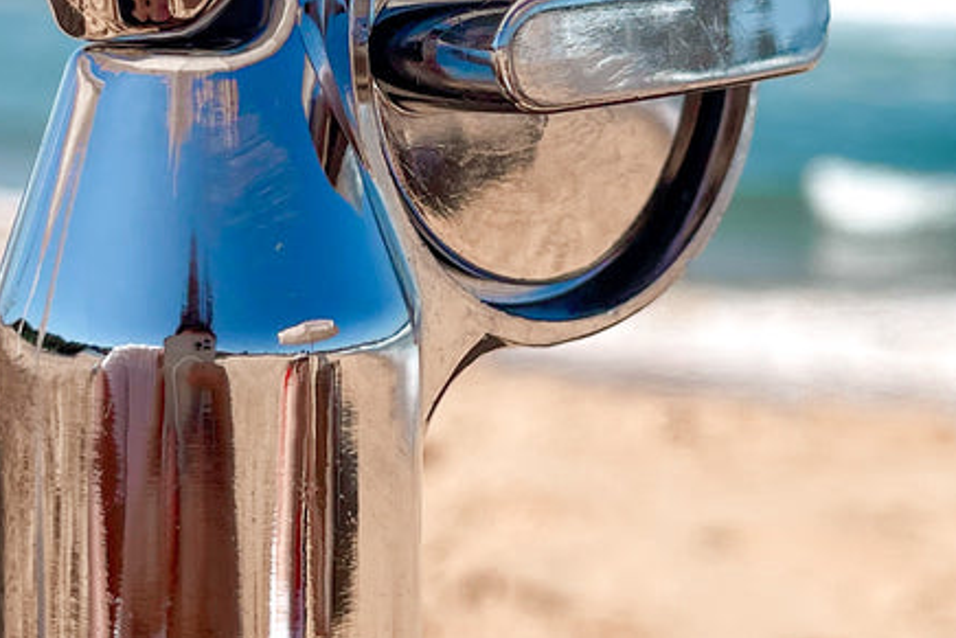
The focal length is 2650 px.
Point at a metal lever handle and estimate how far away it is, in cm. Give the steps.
Pixel: (604, 38)
Edges: (376, 58), (827, 20)
Size in pixels = sqrt((827 - 376)^2 + (58 - 20)^2) = 453 px
True size: about 3.8 cm
Depth = focal length * true size / size in pixels = 2650 * 3.8 / 453 = 22.2 cm
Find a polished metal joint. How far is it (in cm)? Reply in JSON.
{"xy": [253, 14], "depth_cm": 21.5}
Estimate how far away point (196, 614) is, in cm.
21.0
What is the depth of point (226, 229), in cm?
21.2
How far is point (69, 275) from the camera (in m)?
0.214
